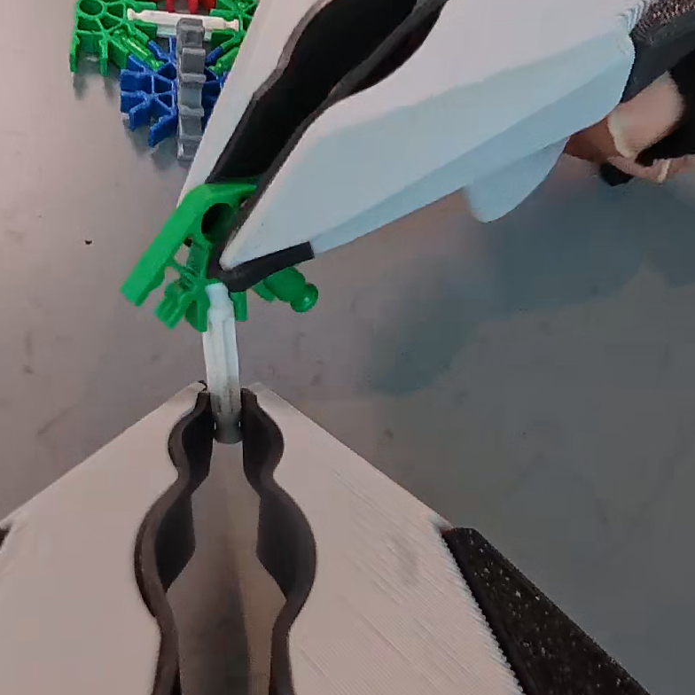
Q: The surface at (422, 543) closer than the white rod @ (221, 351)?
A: Yes
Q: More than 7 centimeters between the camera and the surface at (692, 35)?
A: Yes
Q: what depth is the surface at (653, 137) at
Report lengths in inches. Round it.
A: 5
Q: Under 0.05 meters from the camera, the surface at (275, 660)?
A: No
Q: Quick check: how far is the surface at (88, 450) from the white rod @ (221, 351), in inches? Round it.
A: 2
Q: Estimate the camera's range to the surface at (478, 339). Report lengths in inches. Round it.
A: 8
